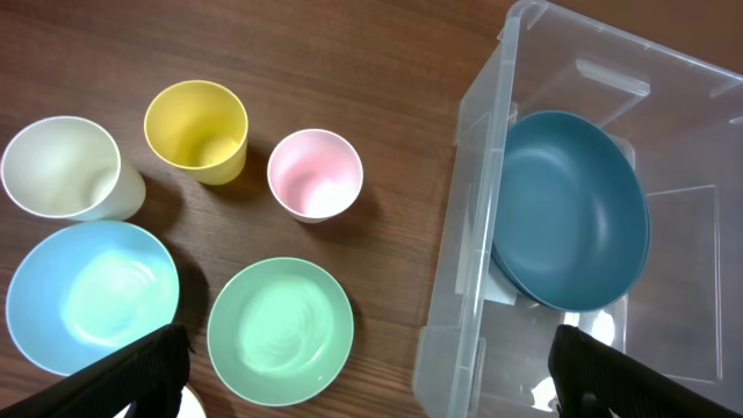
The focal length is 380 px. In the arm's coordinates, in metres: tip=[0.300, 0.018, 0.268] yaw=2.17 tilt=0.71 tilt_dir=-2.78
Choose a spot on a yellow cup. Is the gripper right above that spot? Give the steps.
Yellow cup: pixel (197, 115)
Going straight down, the gripper lands at: (314, 309)
Gap right in the image ~ -0.113 m
Gap up in the image ~ 0.171 m
Image right, in the arm's axes = (cos(yaw), sin(yaw)) = (cos(2.17), sin(2.17)) = (-0.564, 0.826)
Image up, in the arm's axes = (-sin(yaw), cos(yaw)) = (-0.826, -0.564)
Move = gap right * image right + gap up * image up = -0.113 * (-0.564, 0.826) + 0.171 * (-0.826, -0.564) = (-0.078, -0.190) m
Target = tip + move = (0.300, 0.018) + (-0.078, -0.190) = (0.222, -0.172) m
Distance to move = sqrt((-0.078)**2 + (-0.190)**2) = 0.205 m
Lined up (within 0.02 m)? 0.205 >= 0.02, so no
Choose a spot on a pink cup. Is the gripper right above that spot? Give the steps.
Pink cup: pixel (316, 172)
Going straight down, the gripper lands at: (314, 309)
Gap right in the image ~ -0.004 m
Gap up in the image ~ 0.136 m
Image right, in the arm's axes = (cos(yaw), sin(yaw)) = (cos(2.17), sin(2.17)) = (-0.564, 0.826)
Image up, in the arm's axes = (-sin(yaw), cos(yaw)) = (-0.826, -0.564)
Move = gap right * image right + gap up * image up = -0.004 * (-0.564, 0.826) + 0.136 * (-0.826, -0.564) = (-0.110, -0.080) m
Target = tip + move = (0.300, 0.018) + (-0.110, -0.080) = (0.190, -0.062) m
Distance to move = sqrt((-0.110)**2 + (-0.080)**2) = 0.136 m
Lined up (within 0.02 m)? 0.136 >= 0.02, so no
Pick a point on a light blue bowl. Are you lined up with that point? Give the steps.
Light blue bowl: pixel (94, 285)
Going straight down, the gripper lands at: (314, 309)
Gap right in the image ~ -0.192 m
Gap up in the image ~ 0.020 m
Image right, in the arm's axes = (cos(yaw), sin(yaw)) = (cos(2.17), sin(2.17)) = (-0.564, 0.826)
Image up, in the arm's axes = (-sin(yaw), cos(yaw)) = (-0.826, -0.564)
Move = gap right * image right + gap up * image up = -0.192 * (-0.564, 0.826) + 0.020 * (-0.826, -0.564) = (0.092, -0.170) m
Target = tip + move = (0.300, 0.018) + (0.092, -0.170) = (0.392, -0.152) m
Distance to move = sqrt(0.092**2 + (-0.170)**2) = 0.193 m
Lined up (within 0.02 m)? 0.193 >= 0.02, so no
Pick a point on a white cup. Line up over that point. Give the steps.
White cup: pixel (71, 180)
Going straight down, the gripper lands at: (314, 309)
Gap right in the image ~ -0.214 m
Gap up in the image ~ 0.107 m
Image right, in the arm's axes = (cos(yaw), sin(yaw)) = (cos(2.17), sin(2.17)) = (-0.564, 0.826)
Image up, in the arm's axes = (-sin(yaw), cos(yaw)) = (-0.826, -0.564)
Move = gap right * image right + gap up * image up = -0.214 * (-0.564, 0.826) + 0.107 * (-0.826, -0.564) = (0.032, -0.237) m
Target = tip + move = (0.300, 0.018) + (0.032, -0.237) = (0.332, -0.219) m
Distance to move = sqrt(0.032**2 + (-0.237)**2) = 0.239 m
Lined up before the move (within 0.02 m)? 0.239 >= 0.02, so no
